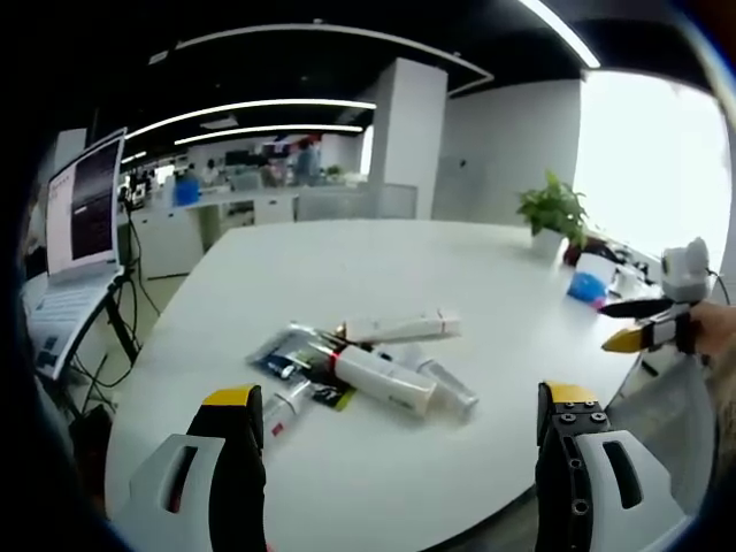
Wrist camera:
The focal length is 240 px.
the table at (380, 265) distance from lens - 0.656 m.
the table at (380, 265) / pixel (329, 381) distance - 0.411 m.
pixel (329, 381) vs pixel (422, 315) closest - Pixel (329, 381).
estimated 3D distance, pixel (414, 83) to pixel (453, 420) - 3.077 m.
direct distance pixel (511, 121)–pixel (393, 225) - 2.409 m.
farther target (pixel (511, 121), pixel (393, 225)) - Pixel (511, 121).
